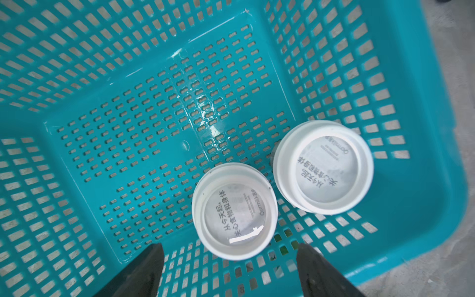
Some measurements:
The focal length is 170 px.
[request] Tell me how to nudge the arm so it's aiming right at the teal basket at column 147, row 91. [cm] Answer in JSON. Positive means right and up.
[reply] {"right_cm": -9.5, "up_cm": 6.3}
[request] Looking at this photo, what's the depth of the white-lidded yogurt cup at column 235, row 203? [cm] Answer in JSON.
[reply] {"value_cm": 13.2}
[request] In gripper-forward terms, how far away is the teal basket at column 147, row 91 from the tips? [cm] Answer in JSON.
[reply] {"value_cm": 13.7}
